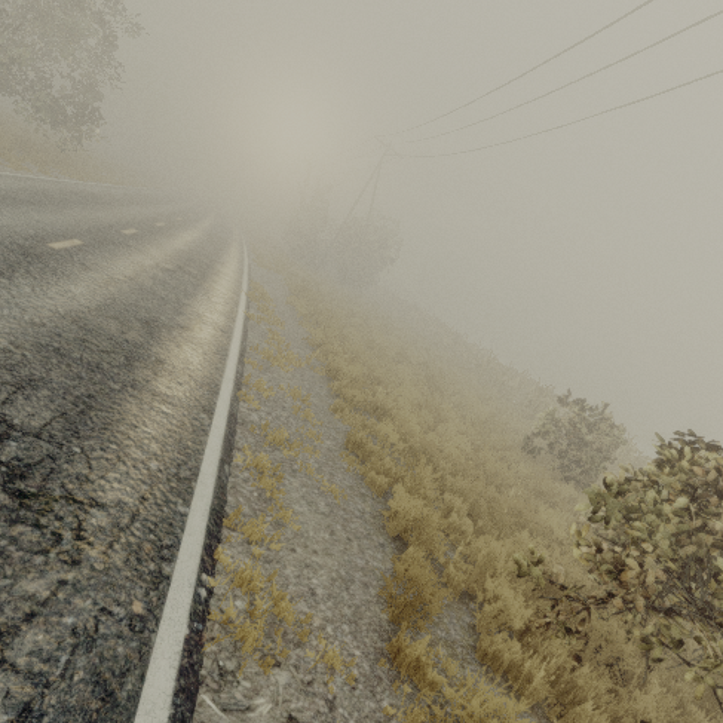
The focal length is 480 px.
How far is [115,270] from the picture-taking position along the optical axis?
364 inches

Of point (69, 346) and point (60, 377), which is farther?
point (69, 346)

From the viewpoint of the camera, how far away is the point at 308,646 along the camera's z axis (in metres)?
3.49

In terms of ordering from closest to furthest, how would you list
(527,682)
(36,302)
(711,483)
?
(527,682) < (711,483) < (36,302)

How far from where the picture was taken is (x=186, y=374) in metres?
6.50

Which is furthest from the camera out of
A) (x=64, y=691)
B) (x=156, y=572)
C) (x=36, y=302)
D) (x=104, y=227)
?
(x=104, y=227)

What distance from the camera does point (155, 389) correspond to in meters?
5.60

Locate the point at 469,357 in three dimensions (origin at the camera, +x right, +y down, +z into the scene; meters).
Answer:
(5.95, -0.22, 26.22)

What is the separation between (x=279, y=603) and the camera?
3.63 m

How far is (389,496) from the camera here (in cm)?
662

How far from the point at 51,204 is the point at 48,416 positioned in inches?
418

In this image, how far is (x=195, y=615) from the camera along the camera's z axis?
310 centimetres

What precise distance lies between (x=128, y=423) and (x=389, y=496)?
141 inches

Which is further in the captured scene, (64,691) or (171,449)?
(171,449)

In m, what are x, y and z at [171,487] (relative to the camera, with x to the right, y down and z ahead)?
(-1.66, 1.11, 4.12)

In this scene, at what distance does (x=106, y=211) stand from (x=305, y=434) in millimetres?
12349

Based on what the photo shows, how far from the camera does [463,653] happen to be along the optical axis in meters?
4.30

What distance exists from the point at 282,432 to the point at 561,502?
7.10m

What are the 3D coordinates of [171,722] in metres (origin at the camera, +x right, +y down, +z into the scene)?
(-0.99, 1.87, 2.42)

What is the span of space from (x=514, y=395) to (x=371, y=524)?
1838 cm

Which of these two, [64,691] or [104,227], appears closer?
[64,691]
